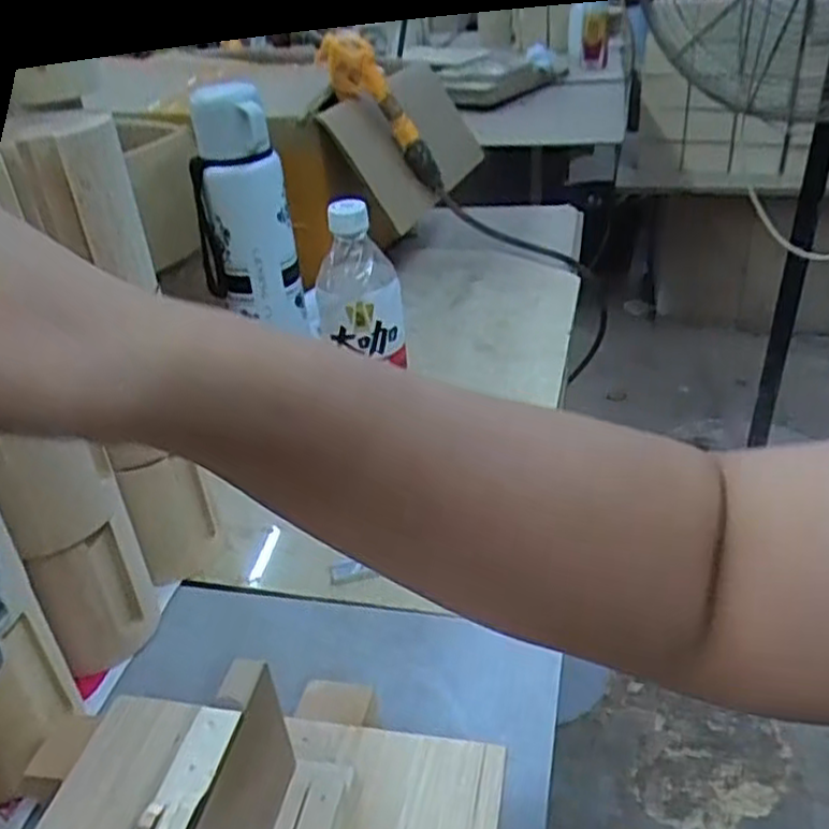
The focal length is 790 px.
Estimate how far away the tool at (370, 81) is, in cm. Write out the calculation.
Edge pixels: (343, 30), (435, 193)
Physical size across the line of sight ≈ 20.0 cm
Apparent size = √((435 - 343)² + (193 - 30)²) = 187 px
Depth = focal length · physical size / apparent size = 790 · 20.0 / 187 = 84.5 cm
